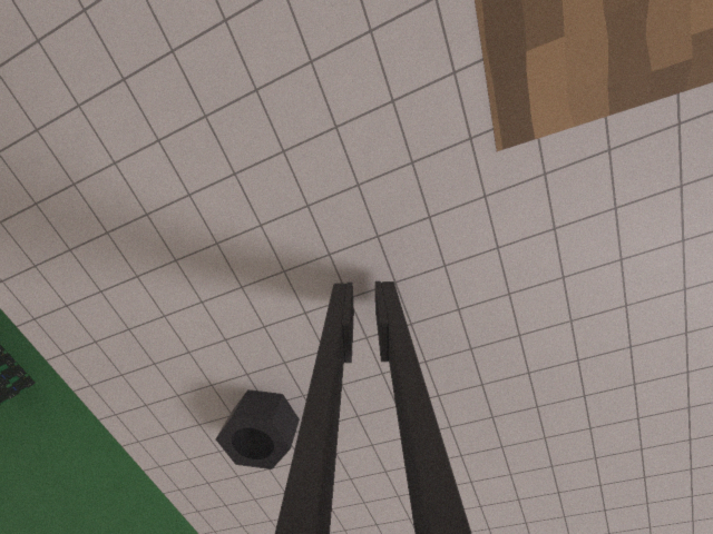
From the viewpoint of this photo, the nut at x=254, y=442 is 0.142 m away.
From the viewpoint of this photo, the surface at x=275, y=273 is 0.119 m away.
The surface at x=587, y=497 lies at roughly 0.153 m from the camera.
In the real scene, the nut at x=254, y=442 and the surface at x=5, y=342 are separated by 1.944 m, point to point.
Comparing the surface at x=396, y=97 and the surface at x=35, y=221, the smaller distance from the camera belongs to the surface at x=396, y=97.
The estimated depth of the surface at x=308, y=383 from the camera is 0.138 m.
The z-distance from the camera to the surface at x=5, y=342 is 1.258 m.
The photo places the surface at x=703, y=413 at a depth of 0.130 m.
